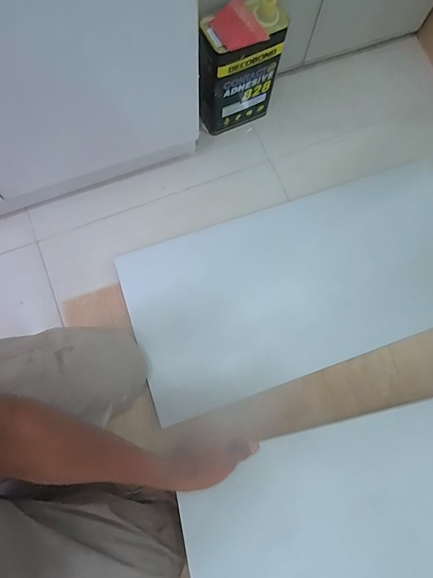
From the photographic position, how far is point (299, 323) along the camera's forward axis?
0.769m

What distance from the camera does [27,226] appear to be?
2.717ft

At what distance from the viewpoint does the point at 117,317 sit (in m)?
0.777

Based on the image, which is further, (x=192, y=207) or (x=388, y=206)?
(x=192, y=207)

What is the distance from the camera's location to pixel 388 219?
77.8 cm

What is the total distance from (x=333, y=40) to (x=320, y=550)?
1109 mm

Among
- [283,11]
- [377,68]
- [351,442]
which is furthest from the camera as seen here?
[377,68]

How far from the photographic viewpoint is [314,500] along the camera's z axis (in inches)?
21.12

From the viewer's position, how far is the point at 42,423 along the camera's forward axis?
36.9 centimetres

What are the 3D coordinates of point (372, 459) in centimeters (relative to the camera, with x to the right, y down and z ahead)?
(24.3, 26.6, 55.9)

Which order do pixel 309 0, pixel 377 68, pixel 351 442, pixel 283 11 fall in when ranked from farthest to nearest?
pixel 377 68 > pixel 309 0 > pixel 283 11 > pixel 351 442

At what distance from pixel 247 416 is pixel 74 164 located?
2.074 feet

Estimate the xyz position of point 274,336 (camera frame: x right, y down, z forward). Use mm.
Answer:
(123, 101, 769)

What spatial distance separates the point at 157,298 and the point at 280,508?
46.1 centimetres

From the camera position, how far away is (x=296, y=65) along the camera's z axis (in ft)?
3.193

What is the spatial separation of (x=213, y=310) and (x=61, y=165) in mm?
436

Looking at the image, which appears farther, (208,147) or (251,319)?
(208,147)

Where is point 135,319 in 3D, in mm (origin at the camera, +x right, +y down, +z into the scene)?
(-176, 66, 777)

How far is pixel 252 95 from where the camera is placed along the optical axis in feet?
2.804

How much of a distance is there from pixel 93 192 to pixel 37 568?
0.724 meters

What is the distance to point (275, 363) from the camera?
0.755m

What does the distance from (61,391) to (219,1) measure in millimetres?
774

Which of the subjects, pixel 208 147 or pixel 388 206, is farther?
pixel 208 147
